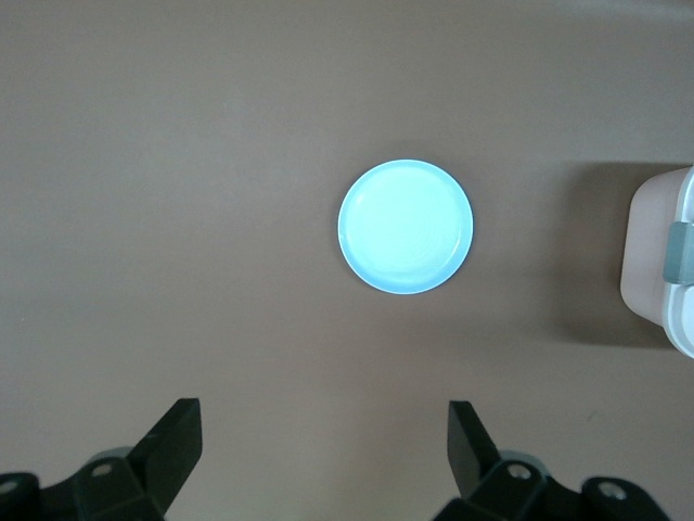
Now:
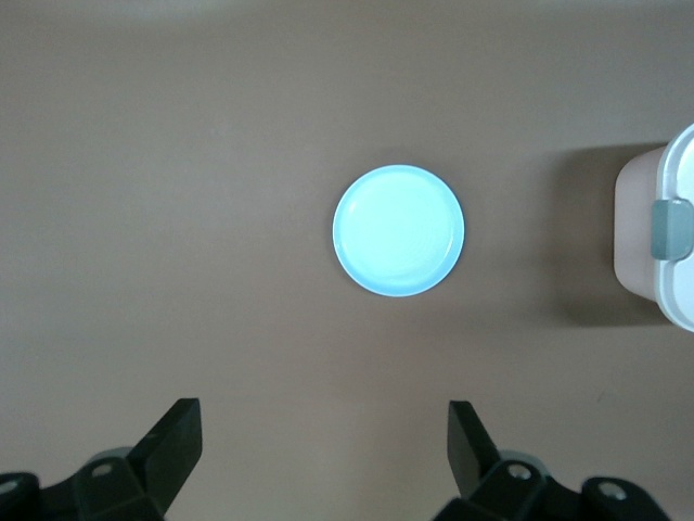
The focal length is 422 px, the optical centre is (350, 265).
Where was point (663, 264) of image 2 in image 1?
[674, 288]
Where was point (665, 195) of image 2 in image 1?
[684, 218]
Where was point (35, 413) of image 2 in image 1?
[18, 376]
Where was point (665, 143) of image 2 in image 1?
[688, 165]
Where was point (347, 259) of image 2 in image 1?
[350, 251]
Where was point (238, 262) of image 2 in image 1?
[238, 243]
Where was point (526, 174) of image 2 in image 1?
[541, 182]
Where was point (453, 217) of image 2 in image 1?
[463, 219]
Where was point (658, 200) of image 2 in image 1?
[677, 222]
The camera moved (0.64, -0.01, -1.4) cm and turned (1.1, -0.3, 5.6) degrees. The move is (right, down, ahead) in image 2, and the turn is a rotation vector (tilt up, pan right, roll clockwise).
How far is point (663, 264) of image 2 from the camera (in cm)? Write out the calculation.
In image 1: (674, 288)
Lens distortion: small
Without the rotation = (674, 288) rotated by (-1.1, 0.3, -5.6) degrees = (679, 264)
Parallax in x = 679 − 663 = 16 px
Pixels from centre = 679 − 350 = 329 px
Depth = (focal length × move right − pixels from centre × move ahead) ÷ parallax = (422 × 0.64 − 329 × (-1.4)) ÷ 16 = (270.08 − (-460.6)) ÷ 16 = 730.68 ÷ 16 = 45.7 cm
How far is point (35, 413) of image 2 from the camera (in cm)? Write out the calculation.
In image 1: (18, 376)
Lens distortion: small
Without the rotation = (18, 376) rotated by (-1.1, 0.3, -5.6) degrees = (32, 416)
Parallax in x = 32 − 35 = -3 px, too small to triangulate
Depth by eye ≈ 68.3 cm
